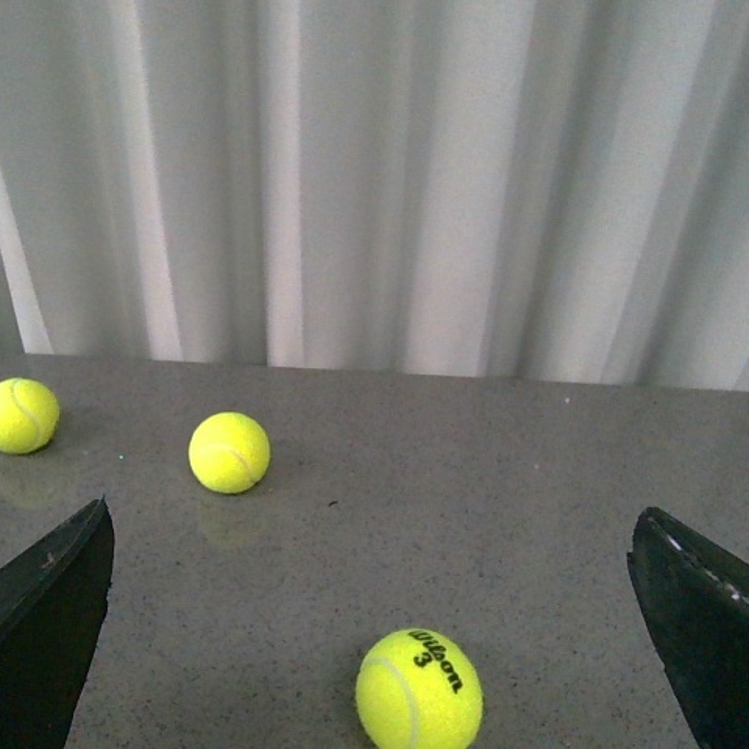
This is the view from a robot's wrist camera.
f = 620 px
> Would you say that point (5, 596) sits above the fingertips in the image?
Nope.
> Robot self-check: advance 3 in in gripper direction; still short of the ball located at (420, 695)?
yep
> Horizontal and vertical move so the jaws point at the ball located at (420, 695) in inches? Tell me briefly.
You'd go 1.9 in right and 8.9 in down.
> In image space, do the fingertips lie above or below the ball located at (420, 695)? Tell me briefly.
In the photo, the fingertips are above the ball located at (420, 695).
